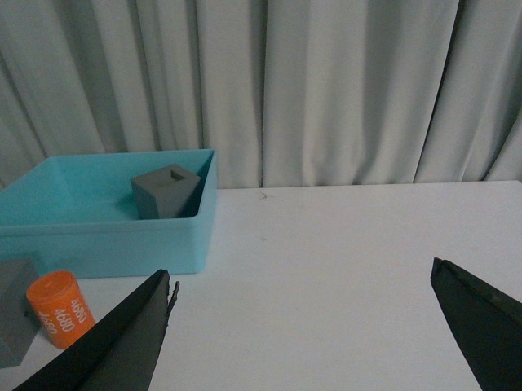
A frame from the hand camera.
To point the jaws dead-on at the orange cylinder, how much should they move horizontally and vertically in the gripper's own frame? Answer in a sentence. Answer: To line the gripper up with the orange cylinder, it should move 23.3 centimetres to the left and 19.7 centimetres down.
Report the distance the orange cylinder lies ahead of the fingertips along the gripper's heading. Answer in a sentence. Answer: Counting only the direction the gripper points, the orange cylinder is ahead of the jaw tips by 17.3 centimetres.
